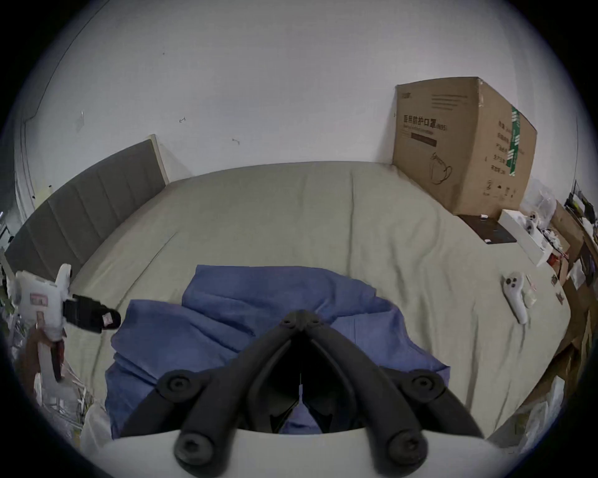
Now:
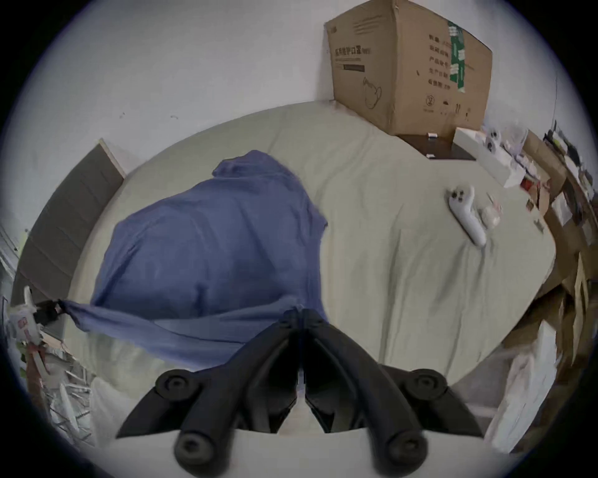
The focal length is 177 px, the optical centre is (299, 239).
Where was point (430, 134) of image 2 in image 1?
[482, 216]
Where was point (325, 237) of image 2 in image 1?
[428, 320]
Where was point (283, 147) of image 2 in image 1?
[365, 211]
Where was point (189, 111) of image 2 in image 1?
[253, 141]
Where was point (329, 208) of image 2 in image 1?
[427, 291]
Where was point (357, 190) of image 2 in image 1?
[444, 274]
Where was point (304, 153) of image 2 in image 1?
[390, 225]
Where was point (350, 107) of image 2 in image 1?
[411, 177]
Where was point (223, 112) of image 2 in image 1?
[286, 152]
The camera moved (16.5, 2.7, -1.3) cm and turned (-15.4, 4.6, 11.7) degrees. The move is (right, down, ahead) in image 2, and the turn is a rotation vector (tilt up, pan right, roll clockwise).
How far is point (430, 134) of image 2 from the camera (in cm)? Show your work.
Same point in image 1: (482, 216)
Lens distortion: too large to triangulate
Estimated depth ≈ 44.7 cm
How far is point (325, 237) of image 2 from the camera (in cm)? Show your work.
Same point in image 1: (428, 320)
Lens distortion: too large to triangulate
Estimated depth ≈ 26.6 cm
